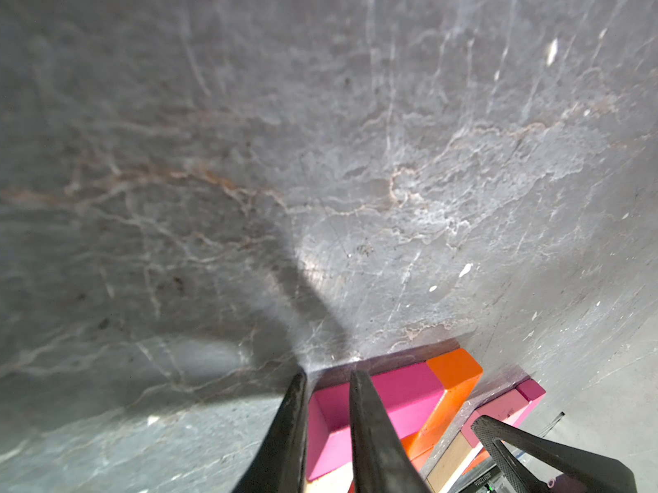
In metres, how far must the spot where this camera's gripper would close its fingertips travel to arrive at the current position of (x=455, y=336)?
0.073

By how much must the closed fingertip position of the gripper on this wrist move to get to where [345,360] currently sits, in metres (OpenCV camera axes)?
(0.006, -0.008, 0.005)

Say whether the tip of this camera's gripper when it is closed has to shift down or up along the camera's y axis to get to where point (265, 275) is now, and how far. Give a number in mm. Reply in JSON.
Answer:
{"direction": "up", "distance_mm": 40}

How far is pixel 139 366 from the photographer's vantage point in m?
0.064

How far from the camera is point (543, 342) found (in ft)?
0.723

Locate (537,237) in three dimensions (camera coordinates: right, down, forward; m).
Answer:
(0.092, -0.004, 0.122)

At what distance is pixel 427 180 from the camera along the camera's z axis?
7.4 cm

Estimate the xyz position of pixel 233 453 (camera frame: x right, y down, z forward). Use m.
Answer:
(-0.034, 0.068, 0.100)

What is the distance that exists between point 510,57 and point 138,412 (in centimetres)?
12.4

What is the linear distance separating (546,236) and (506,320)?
2.12 inches

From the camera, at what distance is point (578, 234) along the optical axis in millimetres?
142

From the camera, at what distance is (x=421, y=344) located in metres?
0.124

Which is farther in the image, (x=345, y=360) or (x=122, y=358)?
(x=345, y=360)

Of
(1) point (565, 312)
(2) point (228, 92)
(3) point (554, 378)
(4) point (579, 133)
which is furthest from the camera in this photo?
(3) point (554, 378)

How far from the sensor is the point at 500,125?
0.250ft

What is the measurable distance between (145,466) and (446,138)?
4.75 inches

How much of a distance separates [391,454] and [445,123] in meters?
0.073

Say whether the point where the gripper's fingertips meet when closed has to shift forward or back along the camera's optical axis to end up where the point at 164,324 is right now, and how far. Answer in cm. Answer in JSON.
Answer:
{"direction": "back", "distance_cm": 3.6}

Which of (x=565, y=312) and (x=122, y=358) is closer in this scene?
(x=122, y=358)

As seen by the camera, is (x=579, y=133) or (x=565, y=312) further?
(x=565, y=312)

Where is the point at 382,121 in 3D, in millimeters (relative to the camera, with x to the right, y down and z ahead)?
(12, -26, 60)

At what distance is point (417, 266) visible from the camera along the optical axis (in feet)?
0.303

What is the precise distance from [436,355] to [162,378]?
0.118m

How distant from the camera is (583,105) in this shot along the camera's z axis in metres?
0.089

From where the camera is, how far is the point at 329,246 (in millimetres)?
71

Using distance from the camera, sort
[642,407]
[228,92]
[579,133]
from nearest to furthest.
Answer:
1. [228,92]
2. [579,133]
3. [642,407]

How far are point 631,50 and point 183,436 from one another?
17.9 centimetres
